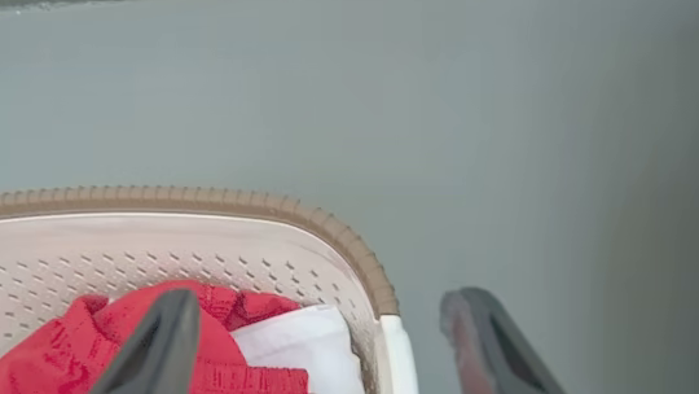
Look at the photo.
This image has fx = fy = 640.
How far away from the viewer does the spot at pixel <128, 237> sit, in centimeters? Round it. about 30 cm
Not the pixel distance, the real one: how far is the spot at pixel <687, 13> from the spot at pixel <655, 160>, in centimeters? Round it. about 13 cm
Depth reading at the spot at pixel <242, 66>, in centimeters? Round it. about 49 cm
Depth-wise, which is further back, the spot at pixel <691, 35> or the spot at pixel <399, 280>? the spot at pixel <691, 35>
